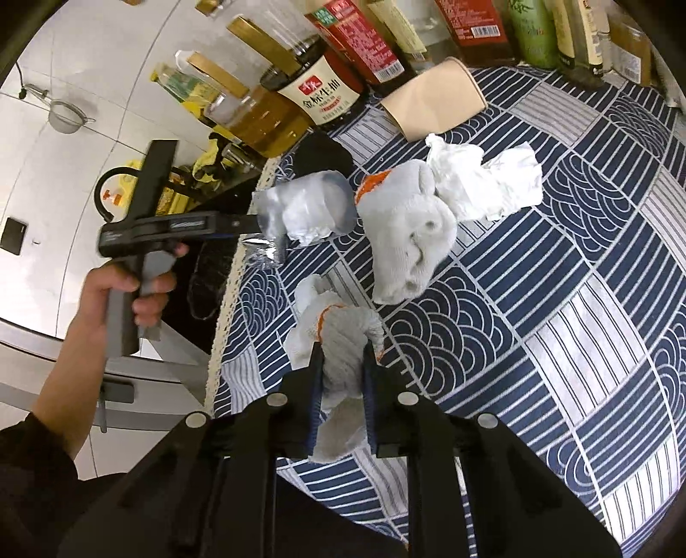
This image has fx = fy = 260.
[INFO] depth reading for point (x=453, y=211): 14.7 cm
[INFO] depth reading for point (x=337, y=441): 11.2 cm
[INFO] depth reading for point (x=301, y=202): 20.8 cm
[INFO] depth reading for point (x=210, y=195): 53.5 cm
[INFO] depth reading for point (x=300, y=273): 27.2 cm
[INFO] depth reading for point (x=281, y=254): 27.8 cm
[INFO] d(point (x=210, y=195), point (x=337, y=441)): 59.1 cm
